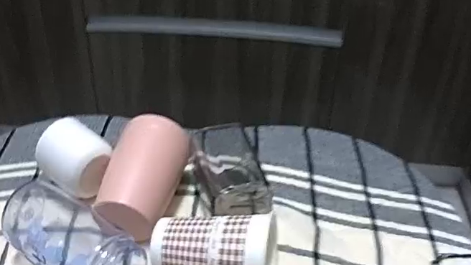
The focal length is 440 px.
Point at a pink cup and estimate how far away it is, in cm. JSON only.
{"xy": [151, 151], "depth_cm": 40.4}
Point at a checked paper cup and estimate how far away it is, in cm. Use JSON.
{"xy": [222, 252], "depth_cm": 32.2}
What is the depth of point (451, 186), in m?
1.113
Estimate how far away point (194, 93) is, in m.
1.058
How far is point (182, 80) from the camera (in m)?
1.042
